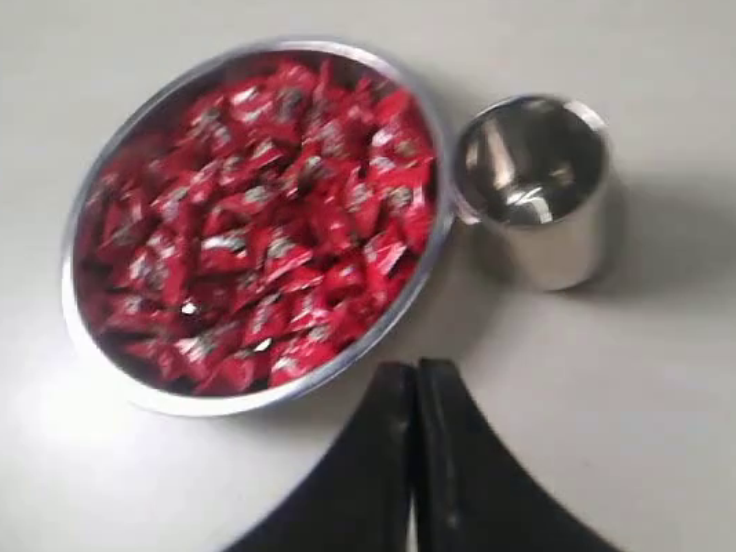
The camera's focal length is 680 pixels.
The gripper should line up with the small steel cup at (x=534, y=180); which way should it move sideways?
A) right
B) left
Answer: A
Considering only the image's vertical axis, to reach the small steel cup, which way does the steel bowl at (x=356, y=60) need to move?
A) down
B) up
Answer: A
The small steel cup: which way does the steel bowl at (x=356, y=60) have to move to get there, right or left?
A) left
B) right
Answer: B
